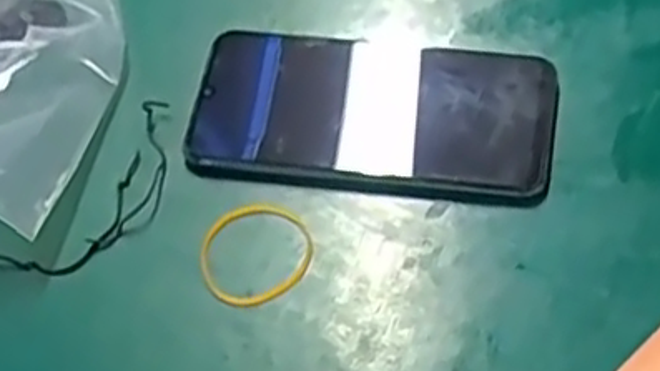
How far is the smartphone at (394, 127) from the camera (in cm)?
41.9
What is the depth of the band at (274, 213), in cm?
39.9
